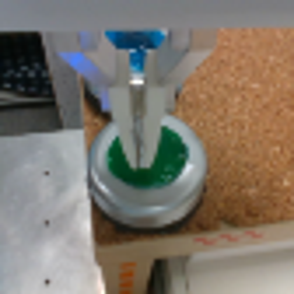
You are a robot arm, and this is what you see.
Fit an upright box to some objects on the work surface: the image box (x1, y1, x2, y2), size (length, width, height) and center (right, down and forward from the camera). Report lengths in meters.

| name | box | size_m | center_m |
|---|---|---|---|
| silver metal tin | [88, 116, 206, 228] | [0.066, 0.058, 0.037] | [0.000, 0.019, 0.217] |

